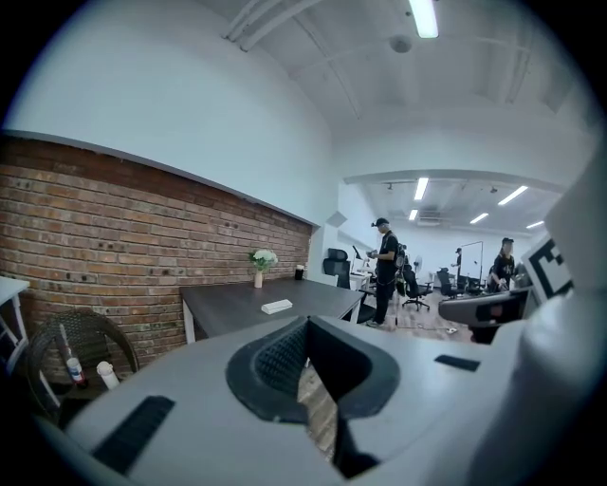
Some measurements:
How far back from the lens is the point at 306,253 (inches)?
73.3 in
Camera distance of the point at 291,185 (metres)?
1.334 m
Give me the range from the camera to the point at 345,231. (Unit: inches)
103.6 in
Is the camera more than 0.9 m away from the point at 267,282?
Yes
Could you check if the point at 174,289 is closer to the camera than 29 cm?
No
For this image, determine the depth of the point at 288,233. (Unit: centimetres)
155.0 cm
